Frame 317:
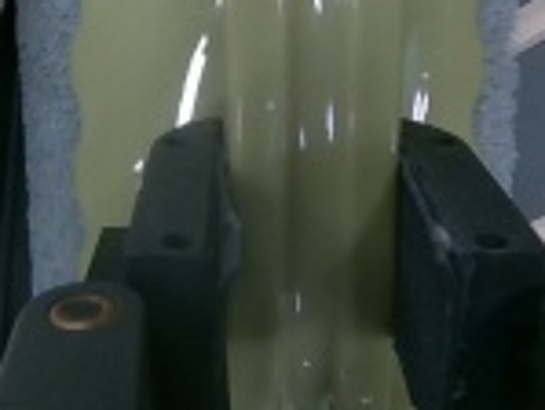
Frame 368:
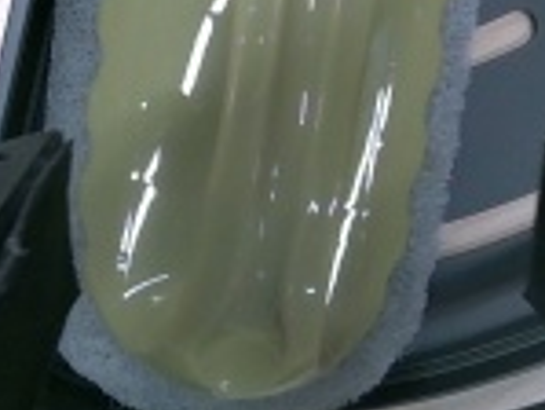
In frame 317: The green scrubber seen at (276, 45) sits 9.0 centimeters from the camera.
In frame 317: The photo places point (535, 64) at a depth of 15.6 centimeters.
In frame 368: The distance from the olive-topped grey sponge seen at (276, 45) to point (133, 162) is 3.2 centimeters.
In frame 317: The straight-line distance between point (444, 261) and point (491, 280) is 0.5 centimeters.
